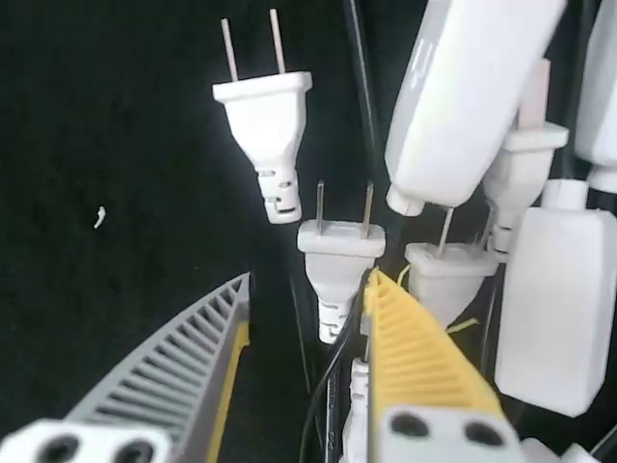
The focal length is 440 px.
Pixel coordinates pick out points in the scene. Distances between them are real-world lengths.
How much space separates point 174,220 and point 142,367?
0.182 ft

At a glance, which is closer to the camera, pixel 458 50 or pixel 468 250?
pixel 458 50

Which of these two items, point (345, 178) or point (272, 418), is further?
point (272, 418)

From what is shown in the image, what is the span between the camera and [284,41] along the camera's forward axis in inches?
4.65

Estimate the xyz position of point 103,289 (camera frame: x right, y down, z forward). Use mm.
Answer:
(-63, 21, 144)

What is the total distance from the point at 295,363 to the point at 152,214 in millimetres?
67

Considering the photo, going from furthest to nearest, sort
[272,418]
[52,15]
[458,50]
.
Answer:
1. [272,418]
2. [52,15]
3. [458,50]

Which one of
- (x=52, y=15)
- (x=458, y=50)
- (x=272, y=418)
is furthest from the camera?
(x=272, y=418)

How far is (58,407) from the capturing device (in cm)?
15.8

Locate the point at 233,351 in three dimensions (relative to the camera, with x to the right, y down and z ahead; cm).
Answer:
(-1.5, 3.0, 10.5)

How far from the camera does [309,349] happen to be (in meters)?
0.144

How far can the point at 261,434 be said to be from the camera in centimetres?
15.5

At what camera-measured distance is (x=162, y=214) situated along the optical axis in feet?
0.443

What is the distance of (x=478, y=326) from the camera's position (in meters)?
0.135

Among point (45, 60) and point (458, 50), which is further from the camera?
point (45, 60)

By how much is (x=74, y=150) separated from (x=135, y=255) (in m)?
0.036

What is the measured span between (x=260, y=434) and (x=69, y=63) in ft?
0.438

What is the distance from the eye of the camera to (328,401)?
144 millimetres

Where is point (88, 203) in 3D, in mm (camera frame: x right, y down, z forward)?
(-64, -7, 136)

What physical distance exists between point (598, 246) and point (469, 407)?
53 millimetres

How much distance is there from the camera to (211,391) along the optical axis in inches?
3.54

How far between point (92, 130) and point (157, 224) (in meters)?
0.033

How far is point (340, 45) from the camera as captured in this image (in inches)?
4.63
